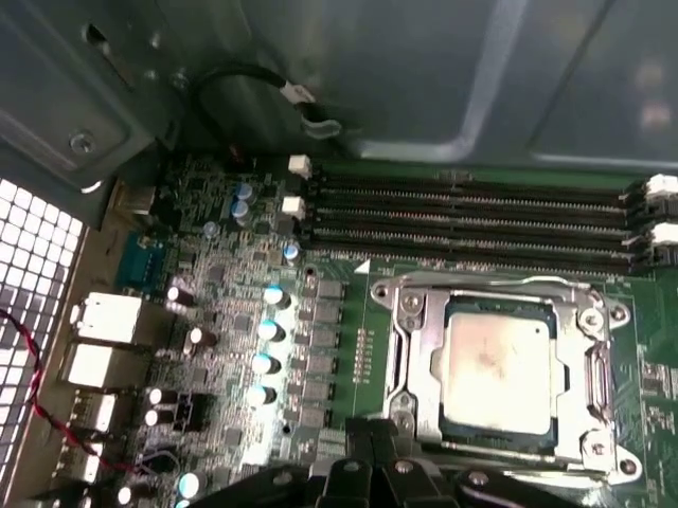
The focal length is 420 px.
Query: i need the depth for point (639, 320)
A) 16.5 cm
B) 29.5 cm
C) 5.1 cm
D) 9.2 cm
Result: A
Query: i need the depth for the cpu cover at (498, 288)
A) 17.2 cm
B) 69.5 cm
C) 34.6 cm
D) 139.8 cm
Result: A
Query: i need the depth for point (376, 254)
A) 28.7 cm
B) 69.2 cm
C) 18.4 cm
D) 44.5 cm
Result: C
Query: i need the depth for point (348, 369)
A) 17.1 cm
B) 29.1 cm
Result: A
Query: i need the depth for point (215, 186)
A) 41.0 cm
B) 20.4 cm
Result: B
